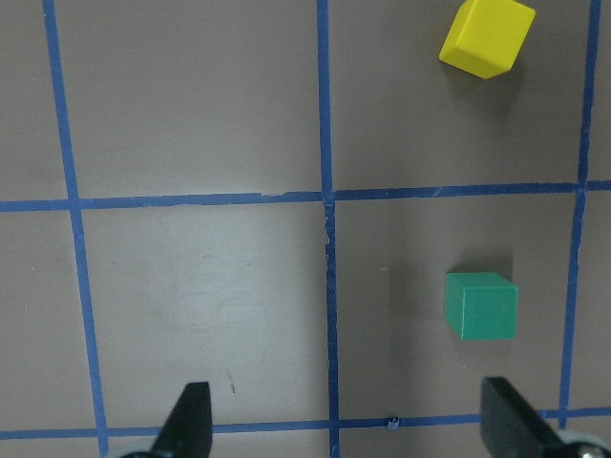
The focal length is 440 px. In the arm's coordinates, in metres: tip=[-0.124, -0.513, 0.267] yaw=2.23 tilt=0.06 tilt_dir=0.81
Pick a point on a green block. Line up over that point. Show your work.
Green block: at (480, 300)
Spot straight below the gripper: (318, 242)
Error right in the image ≈ 0.142 m
Error up in the image ≈ -0.044 m
Image right, in the arm's axes = (cos(yaw), sin(yaw)) = (cos(2.23), sin(2.23)) = (-0.612, 0.790)
Image up, in the arm's axes = (-sin(yaw), cos(yaw)) = (-0.790, -0.612)
Move = error right × image right + error up × image up = 0.142 × (-0.612, 0.790) + (-0.044) × (-0.790, -0.612) = (-0.052, 0.139) m
Goal = tip + move = (-0.124, -0.513) + (-0.052, 0.139) = (-0.176, -0.374) m
Length of the move = √((-0.052)² + 0.139²) = 0.148 m
Lined up before moving (within 0.02 m)? 0.148 ≥ 0.02, so no
